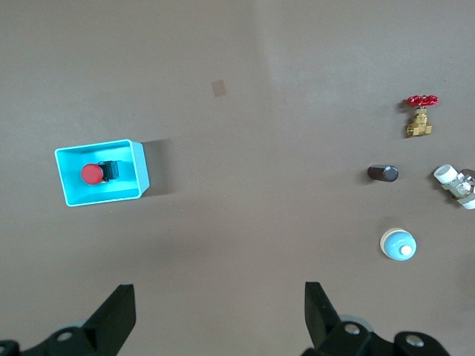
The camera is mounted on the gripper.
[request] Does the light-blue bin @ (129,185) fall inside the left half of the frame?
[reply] yes
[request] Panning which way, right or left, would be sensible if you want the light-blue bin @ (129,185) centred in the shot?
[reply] left
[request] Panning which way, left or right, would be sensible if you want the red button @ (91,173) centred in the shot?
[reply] left
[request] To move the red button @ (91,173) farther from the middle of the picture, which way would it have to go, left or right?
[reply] left
